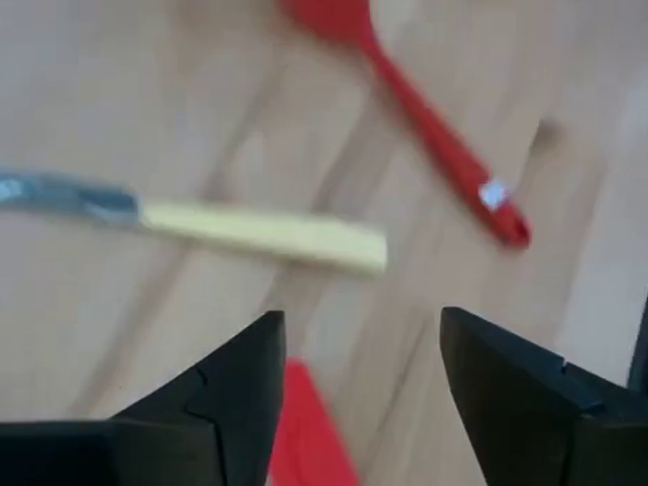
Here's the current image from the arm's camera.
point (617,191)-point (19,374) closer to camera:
point (19,374)
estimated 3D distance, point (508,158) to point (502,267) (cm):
6.1
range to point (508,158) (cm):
23.8
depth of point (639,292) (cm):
23.6
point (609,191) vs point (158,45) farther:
point (609,191)
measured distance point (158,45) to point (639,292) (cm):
28.0
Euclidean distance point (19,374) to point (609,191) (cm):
30.3
